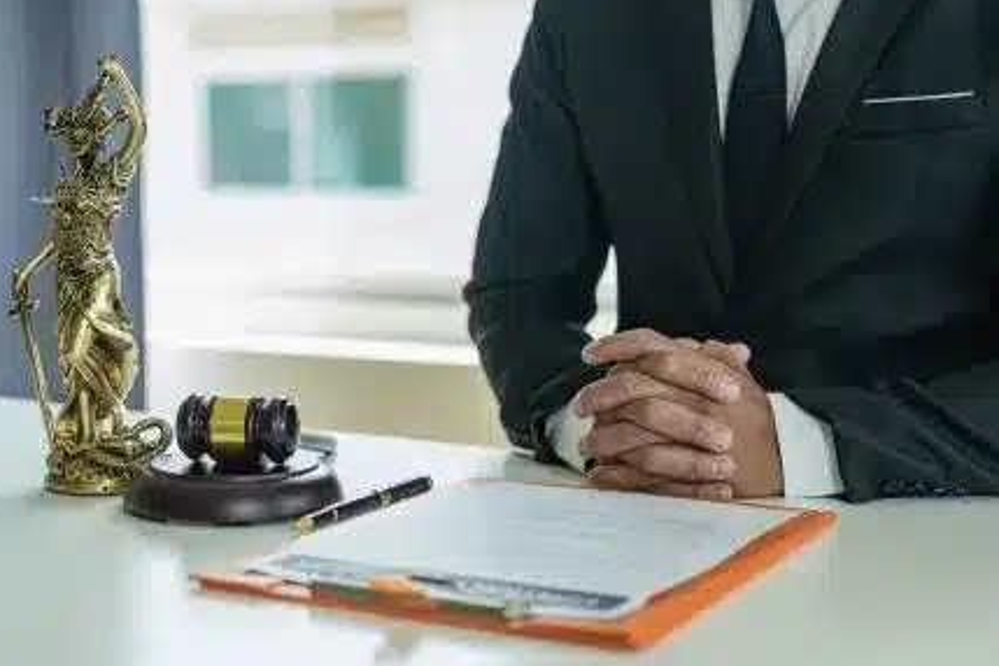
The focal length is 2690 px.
So how long's the gold metal figurine at [89, 296]?
(A) 0.16 m (B) 0.28 m
(B) 0.28 m
What distance separates the suit jacket sleeve at [539, 236] from the gavel sound block at [236, 466]?
(A) 1.98 m (B) 0.31 m (C) 0.57 m (D) 1.06 m
(C) 0.57 m
I'd like the distance from the camera to the clipboard at [546, 625].
(A) 2.12 m (B) 0.88 m (C) 1.37 m
(C) 1.37 m
Give me the depth of the gold metal figurine at [89, 296].
(A) 2.67 m (B) 1.09 m (C) 1.70 m
(C) 1.70 m
Give me a length estimate for the document on clipboard at [534, 557].
(A) 0.24 m (B) 0.35 m
(B) 0.35 m
hey which is further back, the gavel sound block at [236, 466] or the suit jacket sleeve at [539, 236]
(A) the suit jacket sleeve (B) the gavel sound block
(A) the suit jacket sleeve
